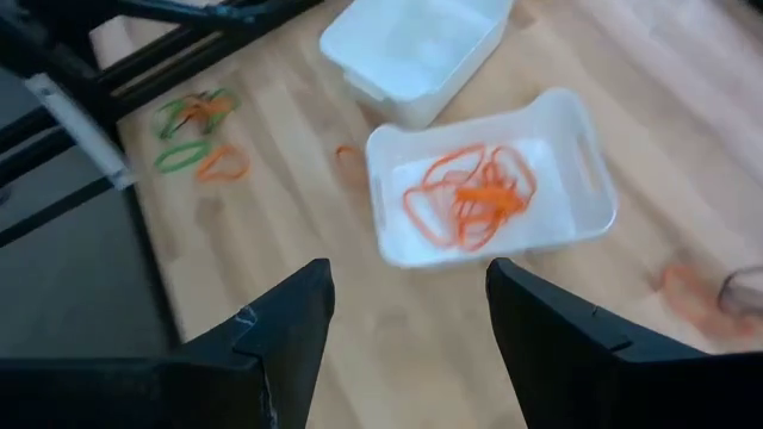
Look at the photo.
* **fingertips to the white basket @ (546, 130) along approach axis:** 33 centimetres
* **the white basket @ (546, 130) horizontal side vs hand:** right
